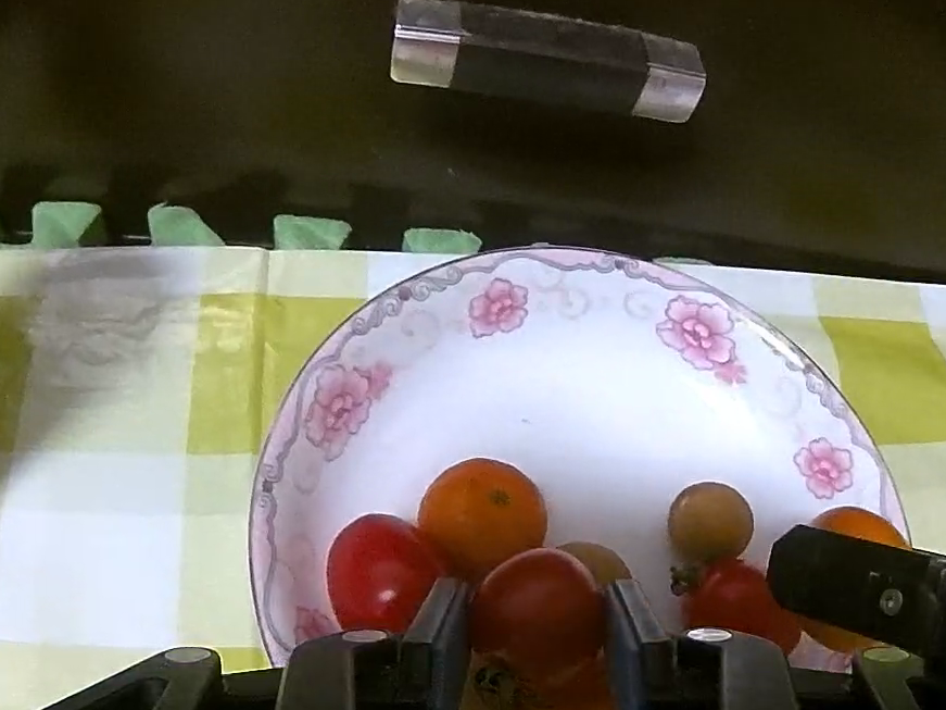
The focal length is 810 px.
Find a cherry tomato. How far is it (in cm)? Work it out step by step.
Location: (538, 617)
Endpoints: (503, 562), (565, 669)
Size in pixels = √((565 − 503)² + (669 − 562)²) = 124 px
True size ≈ 2.7 cm
Distance = focal length × true size ÷ size in pixels = 810 × 2.7 ÷ 124 = 17.6 cm
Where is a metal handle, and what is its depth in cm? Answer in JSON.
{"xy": [471, 47], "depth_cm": 20.7}
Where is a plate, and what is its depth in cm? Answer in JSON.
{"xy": [610, 376], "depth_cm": 25.7}
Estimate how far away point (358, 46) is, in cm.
22.0
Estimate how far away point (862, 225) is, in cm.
29.8
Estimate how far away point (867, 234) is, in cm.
30.3
